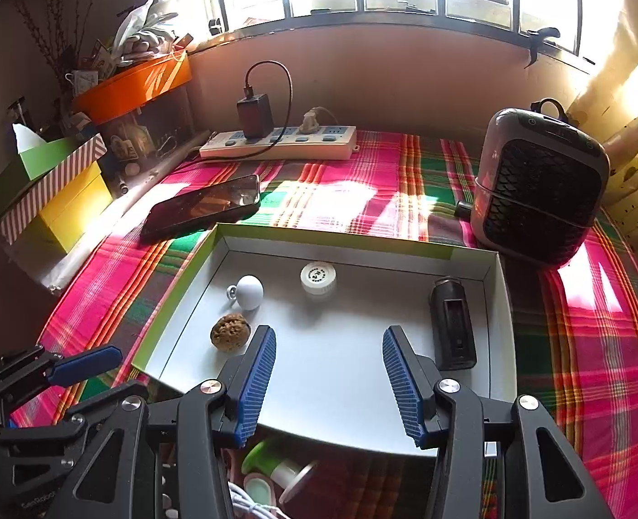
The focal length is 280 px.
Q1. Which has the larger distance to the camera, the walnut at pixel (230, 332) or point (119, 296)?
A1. point (119, 296)

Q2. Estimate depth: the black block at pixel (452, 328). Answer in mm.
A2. about 163 millimetres

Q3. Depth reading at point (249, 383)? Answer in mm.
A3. about 81 millimetres

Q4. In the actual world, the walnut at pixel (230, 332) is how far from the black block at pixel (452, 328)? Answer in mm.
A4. about 147 millimetres

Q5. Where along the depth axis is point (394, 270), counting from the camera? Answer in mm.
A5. about 224 millimetres

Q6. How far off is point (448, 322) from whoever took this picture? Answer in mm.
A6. about 166 millimetres

